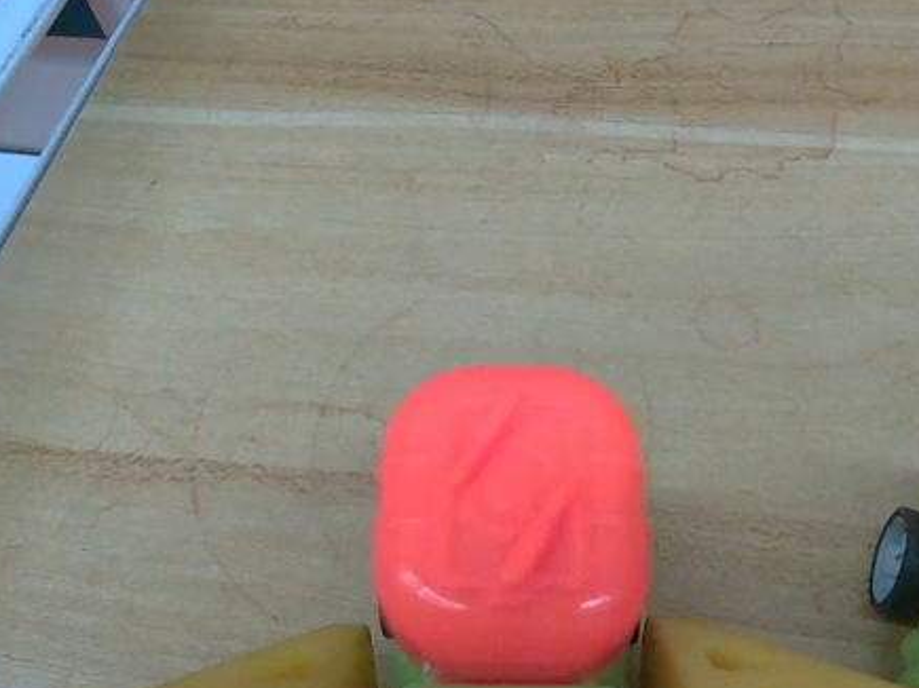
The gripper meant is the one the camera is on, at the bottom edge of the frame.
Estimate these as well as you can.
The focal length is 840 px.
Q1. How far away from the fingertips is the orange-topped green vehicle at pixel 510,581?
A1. 0.028m

